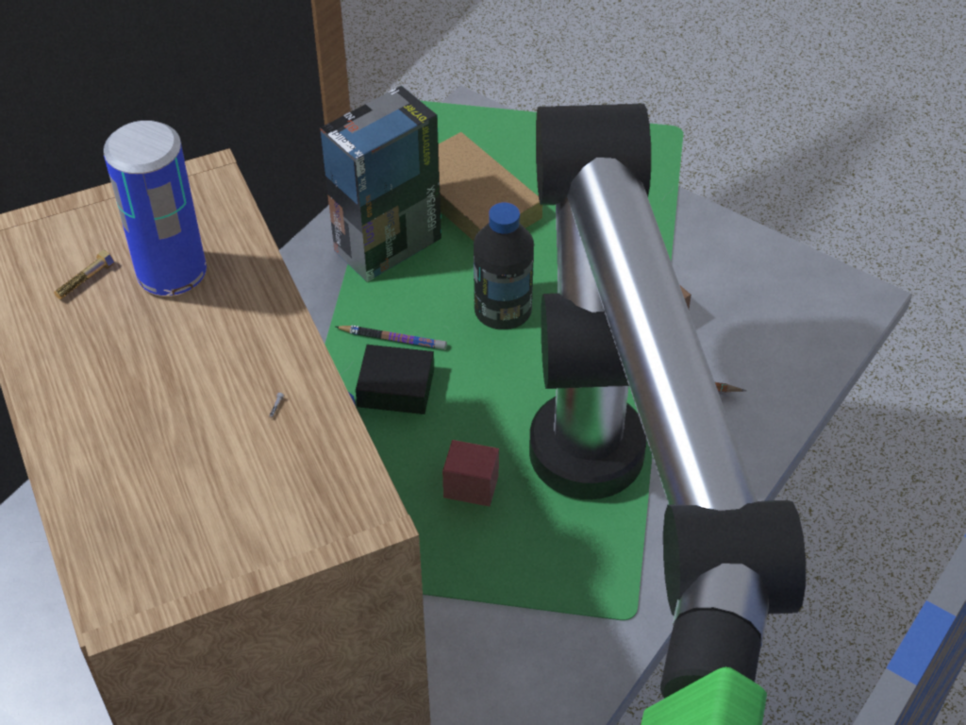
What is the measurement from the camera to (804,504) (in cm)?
236.7

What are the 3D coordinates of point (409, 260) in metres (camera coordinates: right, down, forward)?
(-0.079, -0.110, 1.609)

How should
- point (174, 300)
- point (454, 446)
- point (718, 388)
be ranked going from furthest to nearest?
point (718, 388)
point (454, 446)
point (174, 300)

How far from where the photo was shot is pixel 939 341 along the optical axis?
8.474ft

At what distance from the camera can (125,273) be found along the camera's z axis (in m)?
1.142

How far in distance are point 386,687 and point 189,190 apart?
0.397m

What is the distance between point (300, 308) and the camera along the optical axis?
111.9 cm

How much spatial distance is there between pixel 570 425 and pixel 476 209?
1.135 feet

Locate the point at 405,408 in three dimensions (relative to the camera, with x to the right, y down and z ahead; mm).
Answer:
(-77, 45, 1471)

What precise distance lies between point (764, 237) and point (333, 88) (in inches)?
54.70

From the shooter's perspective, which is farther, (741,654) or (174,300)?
(174,300)

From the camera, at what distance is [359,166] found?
1463mm

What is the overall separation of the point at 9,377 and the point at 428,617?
445mm

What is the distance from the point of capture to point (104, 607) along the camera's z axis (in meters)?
0.956

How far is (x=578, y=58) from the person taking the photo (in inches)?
120.91

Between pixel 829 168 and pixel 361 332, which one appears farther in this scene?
pixel 829 168

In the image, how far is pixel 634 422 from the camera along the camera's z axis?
1.425 meters

